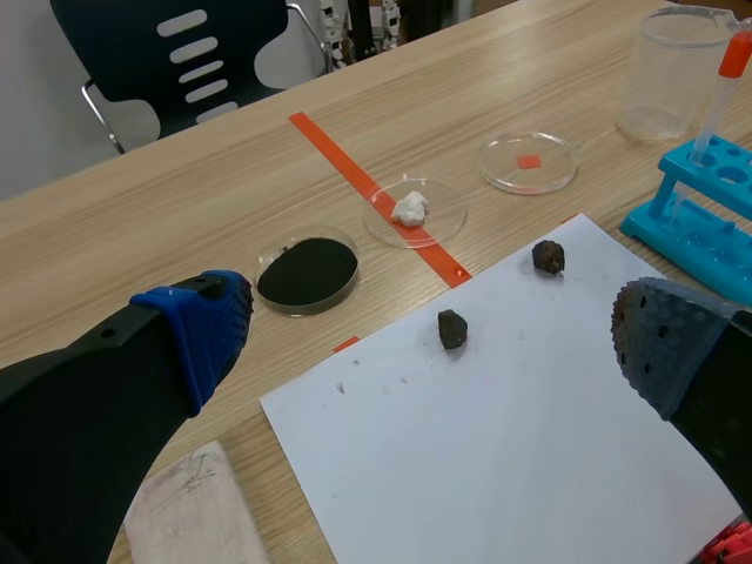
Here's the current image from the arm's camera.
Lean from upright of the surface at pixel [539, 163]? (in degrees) 90 deg
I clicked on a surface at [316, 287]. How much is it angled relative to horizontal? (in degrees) 3 deg
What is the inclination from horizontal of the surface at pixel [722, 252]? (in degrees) 5 deg
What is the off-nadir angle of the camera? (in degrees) 40 deg
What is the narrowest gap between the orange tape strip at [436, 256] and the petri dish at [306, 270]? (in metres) 0.037m
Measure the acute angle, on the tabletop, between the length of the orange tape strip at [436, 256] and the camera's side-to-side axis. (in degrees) 59 deg
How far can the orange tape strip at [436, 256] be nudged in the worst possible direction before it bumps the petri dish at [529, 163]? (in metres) 0.086m
